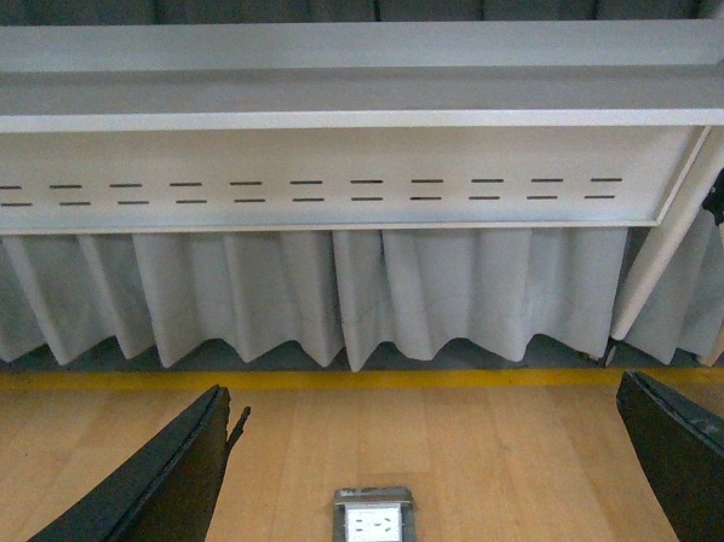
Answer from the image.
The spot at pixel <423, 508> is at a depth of 71.1 centimeters.
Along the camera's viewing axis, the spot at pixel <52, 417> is 87.3 centimeters out.
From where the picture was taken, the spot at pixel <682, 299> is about 84.2 centimeters away.
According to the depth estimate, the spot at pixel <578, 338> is 87.8 centimeters from the camera.
